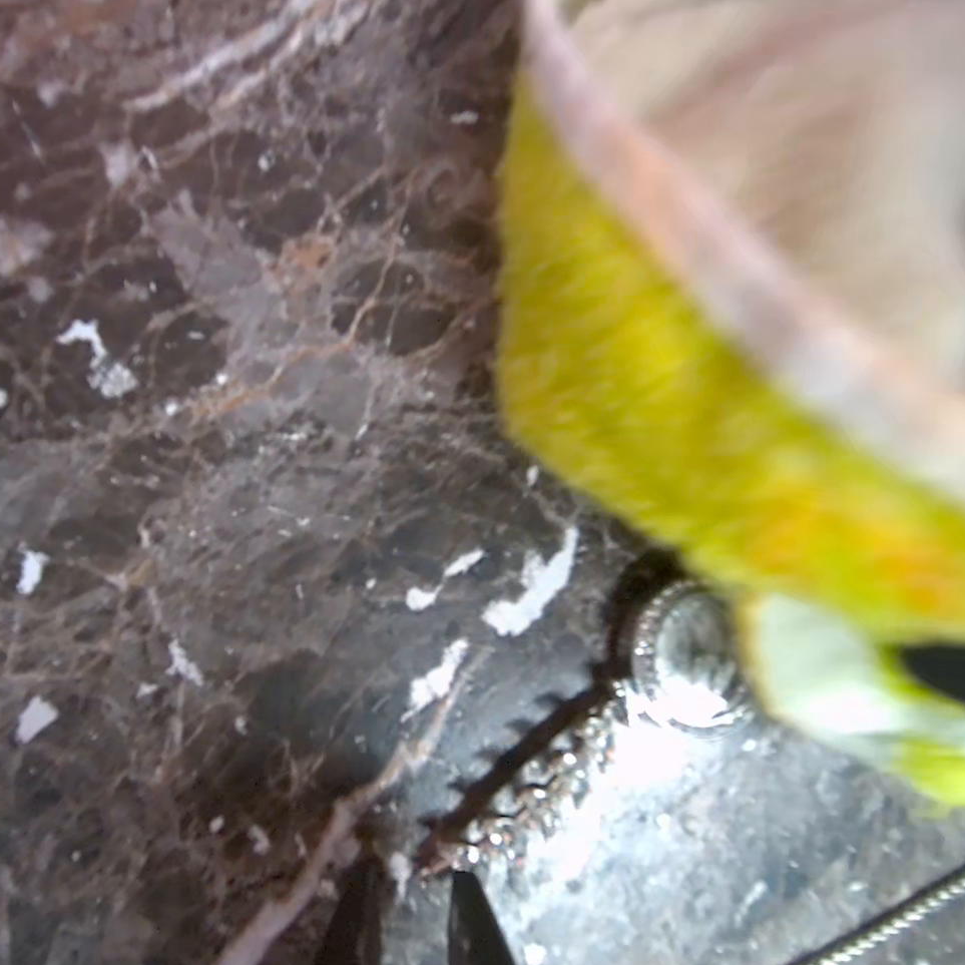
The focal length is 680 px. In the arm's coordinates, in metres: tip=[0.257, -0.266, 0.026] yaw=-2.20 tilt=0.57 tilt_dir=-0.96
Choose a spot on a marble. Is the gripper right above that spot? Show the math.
Marble: at (87, 465)
Where the gripper would land: (392, 866)
Offset right in the picture ≈ -0.047 m
Offset up in the picture ≈ 0.060 m
Picture right, in the arm's axes = (cos(yaw), sin(yaw)) = (cos(-2.20), sin(-2.20)) = (-0.589, -0.808)
Picture up, in the arm's axes = (-sin(yaw), cos(yaw)) = (0.808, -0.589)
Move = offset right · picture right + offset up · picture up = -0.047 · (-0.589, -0.808) + 0.060 · (0.808, -0.589) = (0.076, 0.003) m
New position = tip + move = (0.257, -0.266) + (0.076, 0.003) = (0.333, -0.263) m
Distance to move = √(0.076² + 0.003²) = 0.076 m
Lined up (within 0.02 m)? 0.076 ≥ 0.02, so no
